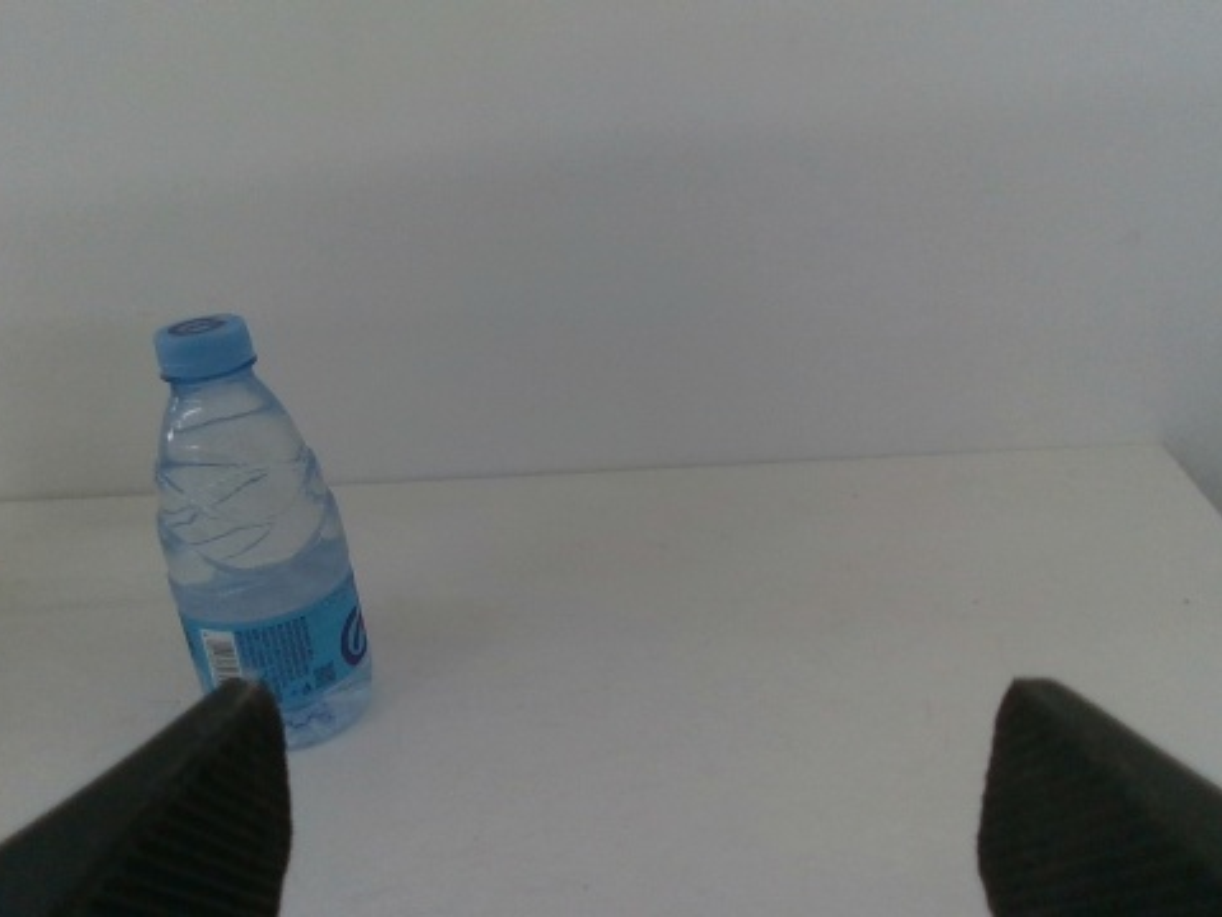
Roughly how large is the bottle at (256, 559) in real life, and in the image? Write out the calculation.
True size ≈ 16.2 cm
Opposite edges: (201, 320), (300, 744)
Size in pixels = √((300 - 201)² + (744 - 320)²) = 435 px
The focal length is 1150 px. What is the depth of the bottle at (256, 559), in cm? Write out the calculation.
Depth = focal length × true size / size in pixels = 1150 × 16.2 / 435 = 42.8 cm
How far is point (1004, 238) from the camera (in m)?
0.577
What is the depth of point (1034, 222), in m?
0.572
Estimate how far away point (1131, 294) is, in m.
0.582
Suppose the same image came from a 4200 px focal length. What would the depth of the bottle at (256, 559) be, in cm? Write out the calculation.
Depth = focal length × true size / size in pixels = 4200 × 16.2 / 435 = 156.4 cm
